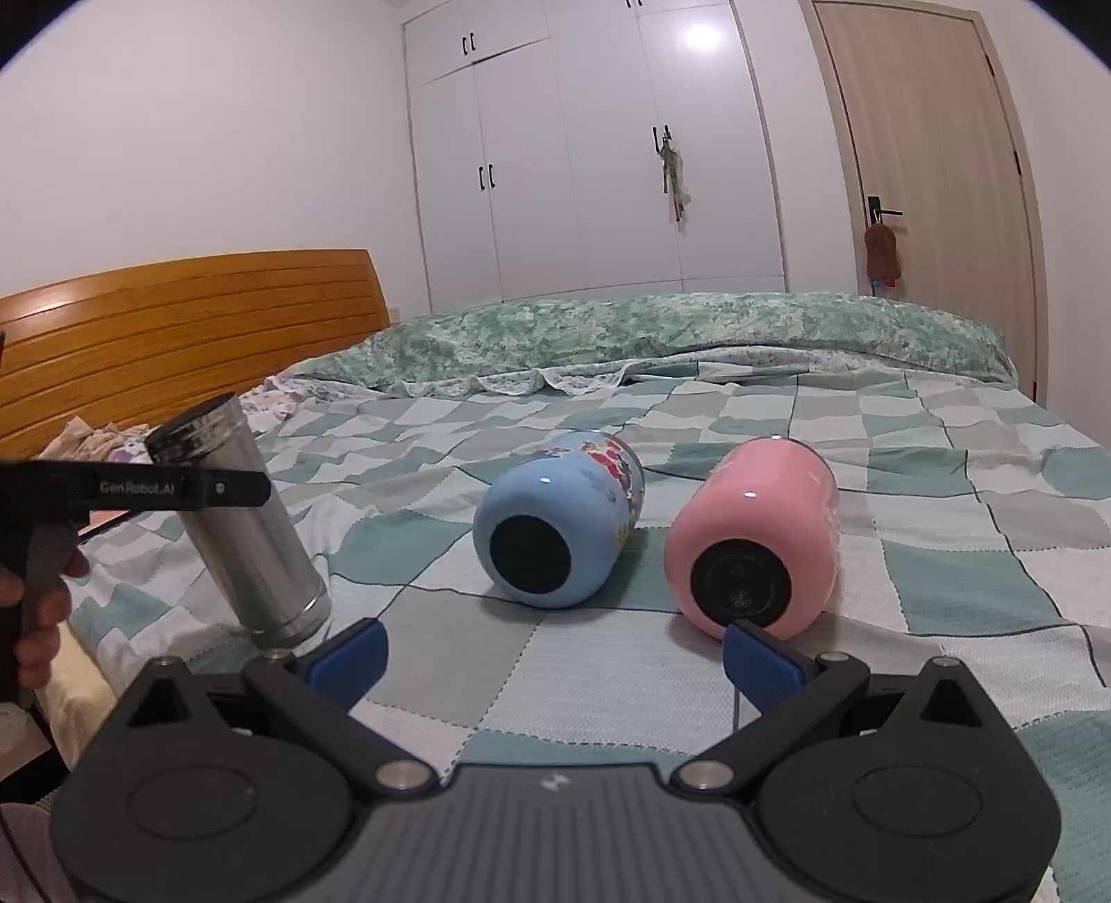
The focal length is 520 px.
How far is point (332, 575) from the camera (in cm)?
35.3
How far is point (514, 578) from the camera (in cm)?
28.1
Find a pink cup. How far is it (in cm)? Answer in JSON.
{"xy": [750, 550], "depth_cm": 20.8}
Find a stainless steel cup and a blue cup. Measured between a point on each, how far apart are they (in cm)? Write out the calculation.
Stainless steel cup: at (252, 553), depth ≈ 24.9 cm
Blue cup: at (553, 525), depth ≈ 26.3 cm
Offset in the image plane ≈ 16.7 cm
Depth offset = 26.3 - 24.9 = 1.4 cm
Distance = √(offset in the image plane² + depth offset²) = √(16.7² + 1.4²) = 16.8 cm
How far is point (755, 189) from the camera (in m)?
1.72
